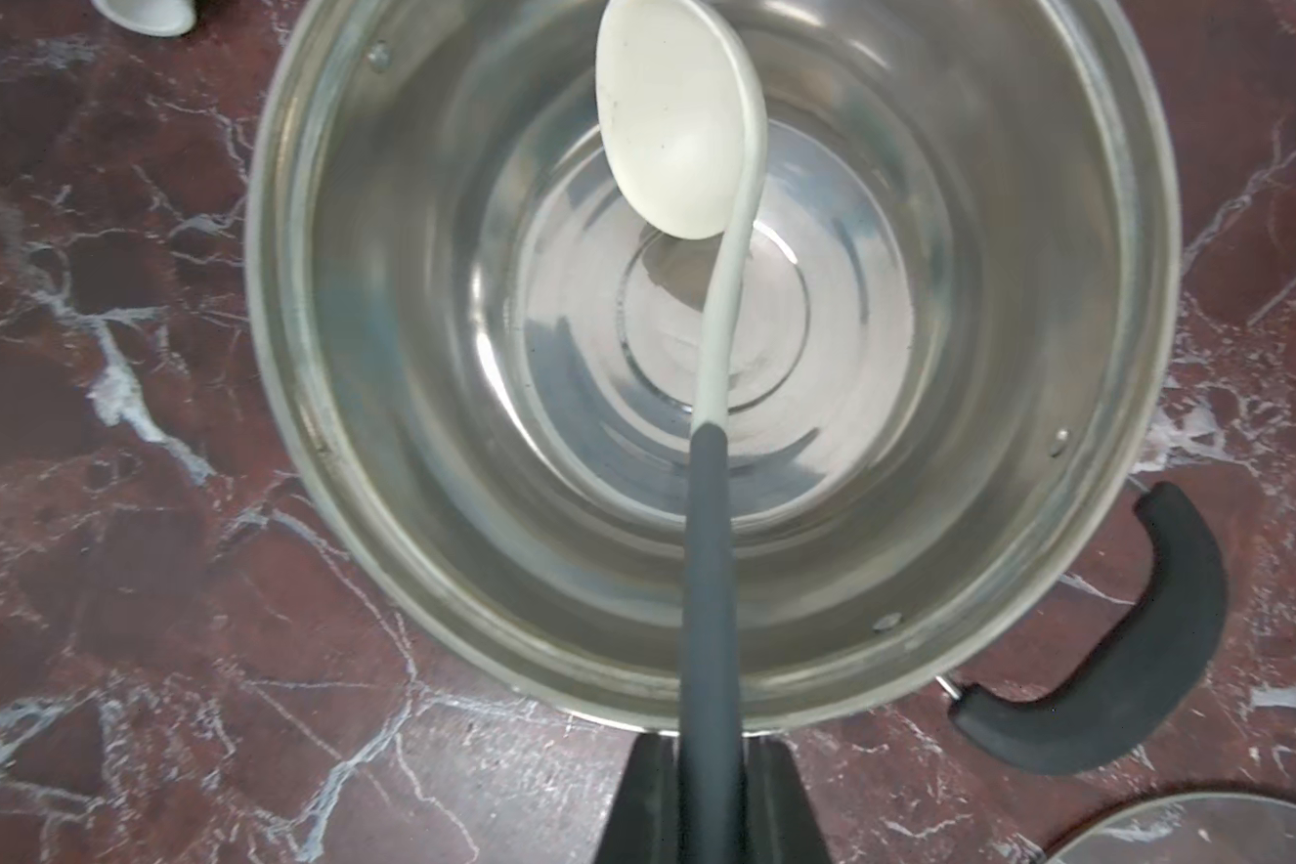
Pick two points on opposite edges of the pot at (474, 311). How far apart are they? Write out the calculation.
True span ≈ 25.7 cm
Opposite edges: (248, 275), (1177, 275)
Span in the image = 1177 - 248 = 929 px
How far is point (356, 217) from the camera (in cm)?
20.9
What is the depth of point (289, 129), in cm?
18.7
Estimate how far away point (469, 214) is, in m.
0.258
